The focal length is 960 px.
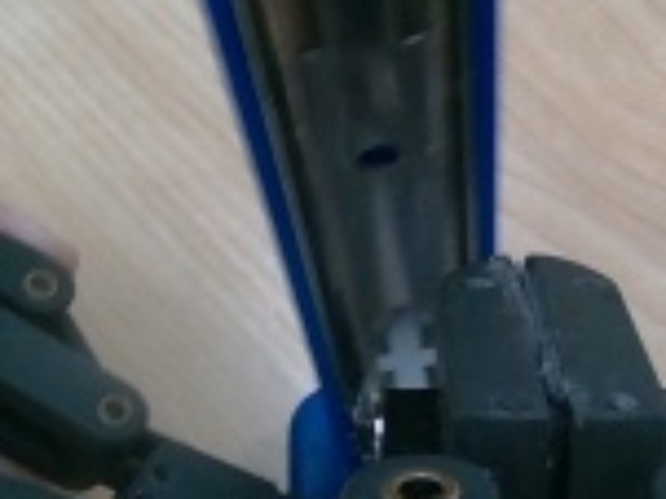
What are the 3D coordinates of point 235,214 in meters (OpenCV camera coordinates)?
(-0.022, -0.008, 0.231)

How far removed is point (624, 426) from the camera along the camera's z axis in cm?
7.3

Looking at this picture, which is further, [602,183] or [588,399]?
[602,183]

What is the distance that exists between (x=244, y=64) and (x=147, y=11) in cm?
20.5

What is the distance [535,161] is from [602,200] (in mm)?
20

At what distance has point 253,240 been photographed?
22.5 cm

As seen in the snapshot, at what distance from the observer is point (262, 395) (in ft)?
0.654

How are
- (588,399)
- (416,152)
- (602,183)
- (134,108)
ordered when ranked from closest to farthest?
(588,399), (416,152), (602,183), (134,108)

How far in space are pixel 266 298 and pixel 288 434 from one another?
0.034 m

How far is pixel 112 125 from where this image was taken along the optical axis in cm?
25.5

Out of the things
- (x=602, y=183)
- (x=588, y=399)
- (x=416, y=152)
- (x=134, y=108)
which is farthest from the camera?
(x=134, y=108)

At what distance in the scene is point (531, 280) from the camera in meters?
0.095

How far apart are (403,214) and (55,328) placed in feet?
0.217

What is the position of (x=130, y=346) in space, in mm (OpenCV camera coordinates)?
(-43, 21, 211)

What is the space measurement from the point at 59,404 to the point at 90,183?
4.46 inches

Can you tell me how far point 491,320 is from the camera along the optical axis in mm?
90

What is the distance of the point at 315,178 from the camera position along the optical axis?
9.9 cm

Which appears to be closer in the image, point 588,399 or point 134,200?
point 588,399

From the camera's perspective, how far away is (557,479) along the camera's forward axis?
7.7 centimetres

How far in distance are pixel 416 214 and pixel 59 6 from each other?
0.695ft

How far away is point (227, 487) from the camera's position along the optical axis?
140 mm

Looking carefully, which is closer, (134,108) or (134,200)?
(134,200)

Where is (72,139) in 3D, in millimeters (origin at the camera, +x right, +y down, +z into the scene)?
(-65, -28, 254)
